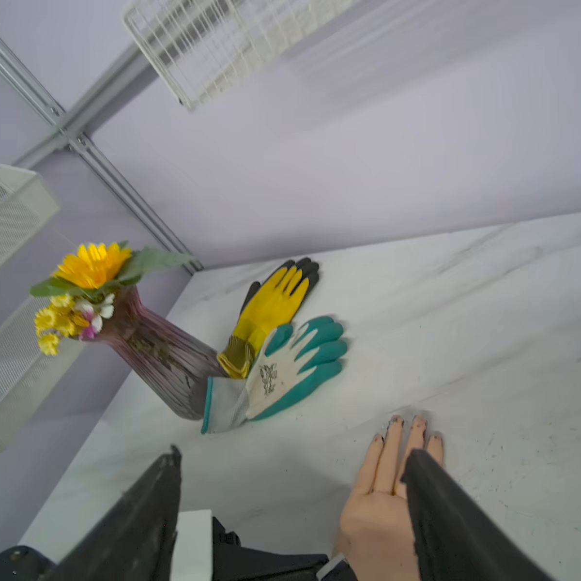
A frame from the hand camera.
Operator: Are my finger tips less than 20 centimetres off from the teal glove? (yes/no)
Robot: no
